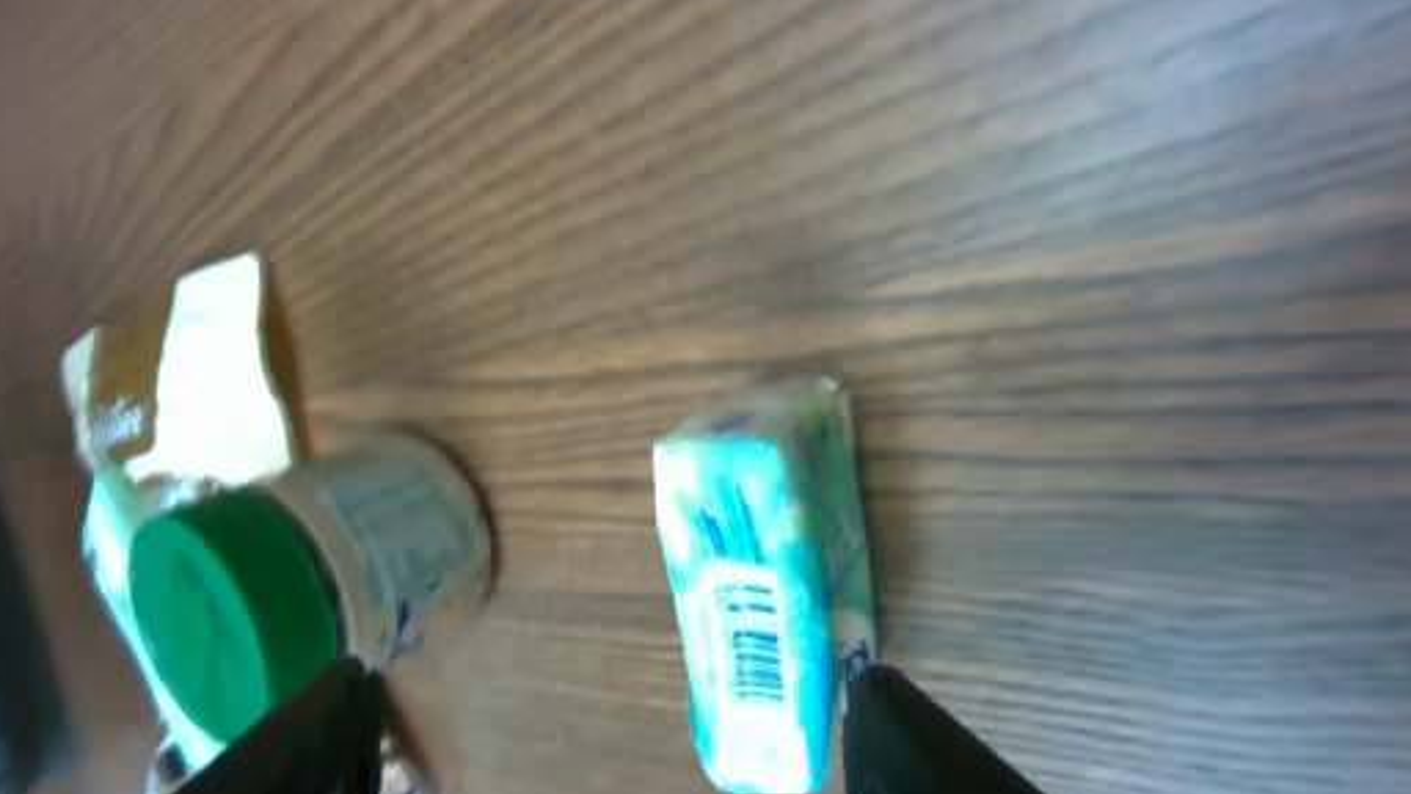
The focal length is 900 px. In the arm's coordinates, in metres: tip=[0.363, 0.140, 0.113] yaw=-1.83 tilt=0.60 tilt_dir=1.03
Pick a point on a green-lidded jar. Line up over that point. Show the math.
Green-lidded jar: at (318, 566)
Where the gripper would land: (947, 420)
Gap right in the image ≈ -0.143 m
Gap up in the image ≈ -0.051 m
Image right, in the arm's axes = (cos(yaw), sin(yaw)) = (cos(-1.83), sin(-1.83)) = (-0.256, -0.967)
Image up, in the arm's axes = (-sin(yaw), cos(yaw)) = (0.967, -0.256)
Move = gap right × image right + gap up × image up = -0.143 × (-0.256, -0.967) + (-0.051) × (0.967, -0.256) = (-0.013, 0.151) m
New position = tip + move = (0.363, 0.140) + (-0.013, 0.151) = (0.350, 0.291) m
Length of the move = √((-0.013)² + 0.151²) = 0.152 m
Lined up before the move (within 0.02 m)? 0.152 ≥ 0.02, so no
